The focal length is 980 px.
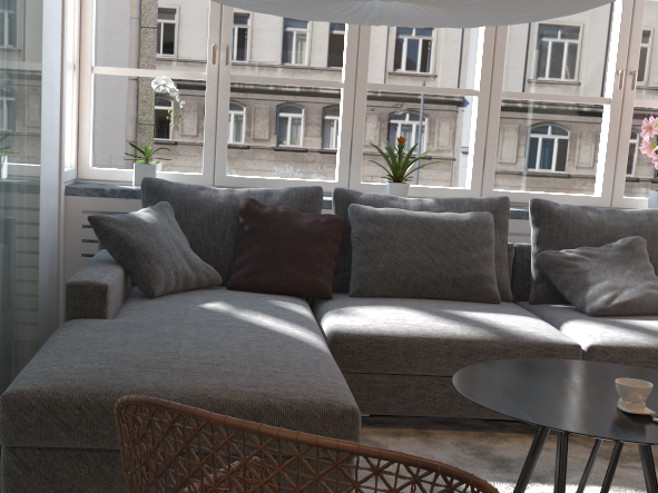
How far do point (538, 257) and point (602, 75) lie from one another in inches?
2005

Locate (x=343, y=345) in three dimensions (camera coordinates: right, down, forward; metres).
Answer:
(0.05, 0.36, 3.60)

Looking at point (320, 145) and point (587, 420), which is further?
point (320, 145)

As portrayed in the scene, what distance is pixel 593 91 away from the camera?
52.9 m

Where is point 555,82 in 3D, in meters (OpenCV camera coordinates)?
(11.98, -8.66, 53.59)

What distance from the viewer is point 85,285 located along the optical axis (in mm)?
3446

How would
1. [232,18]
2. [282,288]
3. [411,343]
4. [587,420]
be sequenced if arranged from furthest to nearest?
[232,18], [282,288], [411,343], [587,420]

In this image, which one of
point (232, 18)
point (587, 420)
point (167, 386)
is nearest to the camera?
point (587, 420)

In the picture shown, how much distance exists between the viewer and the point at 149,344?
9.96 feet

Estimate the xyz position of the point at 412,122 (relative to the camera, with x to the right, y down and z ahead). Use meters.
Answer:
(4.83, -7.17, 58.17)

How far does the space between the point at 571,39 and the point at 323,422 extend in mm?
53396

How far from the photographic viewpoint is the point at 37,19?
3.81 metres

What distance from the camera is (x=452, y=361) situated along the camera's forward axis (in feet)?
12.0

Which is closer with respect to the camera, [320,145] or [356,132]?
[356,132]

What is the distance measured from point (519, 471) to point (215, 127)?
7.96ft

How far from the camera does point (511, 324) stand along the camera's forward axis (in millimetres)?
3863

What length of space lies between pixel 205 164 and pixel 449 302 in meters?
1.51

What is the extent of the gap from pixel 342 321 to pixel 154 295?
0.75 m

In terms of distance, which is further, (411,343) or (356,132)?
(356,132)

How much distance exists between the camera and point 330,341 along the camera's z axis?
3.61 m

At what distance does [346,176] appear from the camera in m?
5.06

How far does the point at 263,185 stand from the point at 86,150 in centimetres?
90

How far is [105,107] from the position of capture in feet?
199
